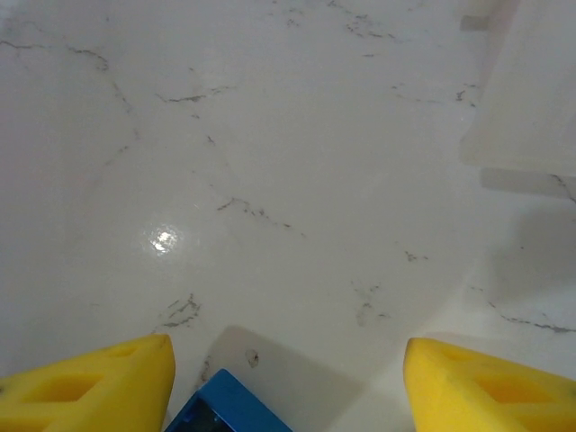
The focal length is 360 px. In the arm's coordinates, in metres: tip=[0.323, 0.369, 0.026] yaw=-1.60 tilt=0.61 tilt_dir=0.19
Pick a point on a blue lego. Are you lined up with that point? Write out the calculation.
Blue lego: pixel (222, 407)
Where the gripper would land if lowered vertically: (296, 346)
Gap right in the picture ≈ -0.016 m
Gap up in the picture ≈ -0.011 m
Picture right, in the arm's axes = (cos(yaw), sin(yaw)) = (cos(-1.60), sin(-1.60)) = (-0.029, -1.000)
Picture up, in the arm's axes = (-sin(yaw), cos(yaw)) = (1.000, -0.029)
Move = gap right * picture right + gap up * picture up = -0.016 * (-0.029, -1.000) + (-0.011) * (1.000, -0.029) = (-0.011, 0.016) m
Target = tip + move = (0.323, 0.369) + (-0.011, 0.016) = (0.312, 0.385) m
Distance to move = sqrt((-0.011)^2 + 0.016^2) = 0.019 m
Lined up (within 0.02 m)? 0.019 < 0.02, so yes
